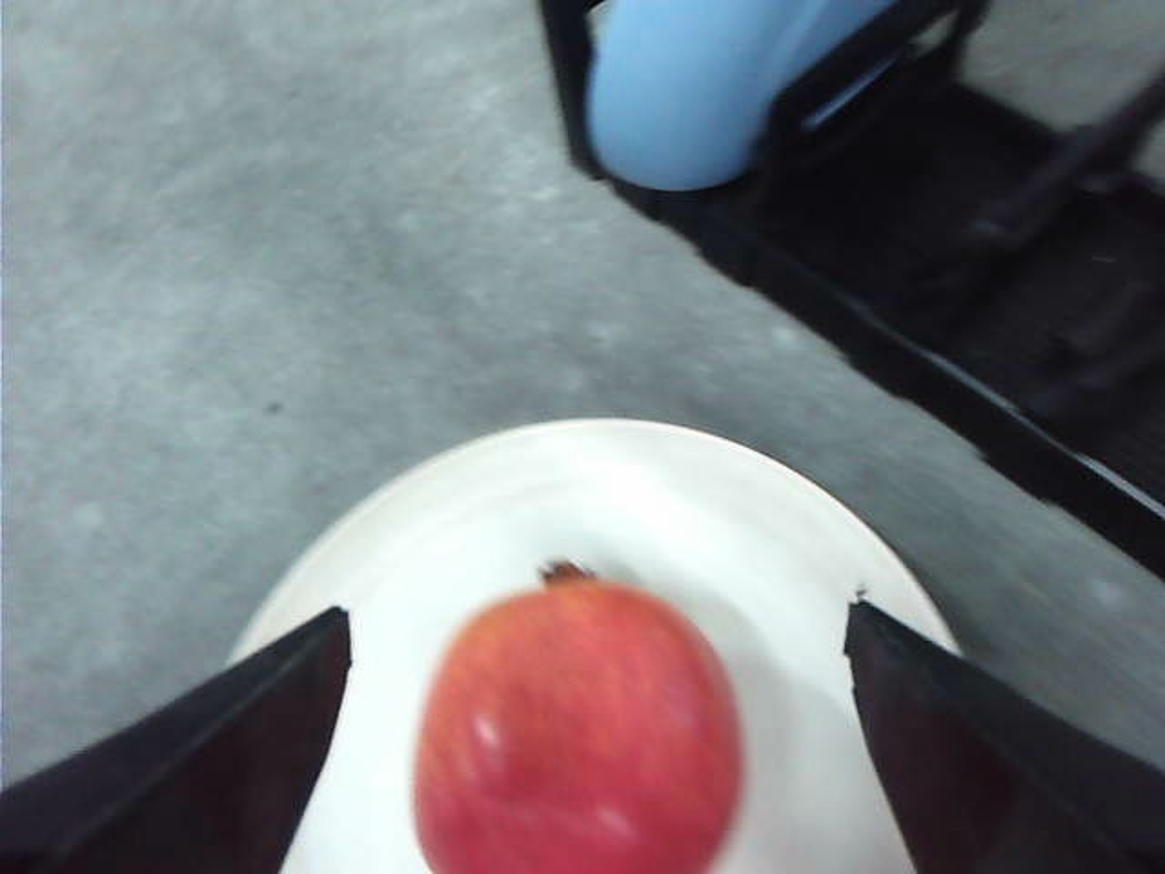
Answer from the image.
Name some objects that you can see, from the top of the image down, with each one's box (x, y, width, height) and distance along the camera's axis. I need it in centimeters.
black dish rack: [541, 0, 624, 577]; 26.6 cm
blue cup: [588, 0, 306, 191]; 20.5 cm
white plate: [237, 421, 717, 453]; 24.0 cm
red apple: [415, 564, 326, 310]; 16.6 cm

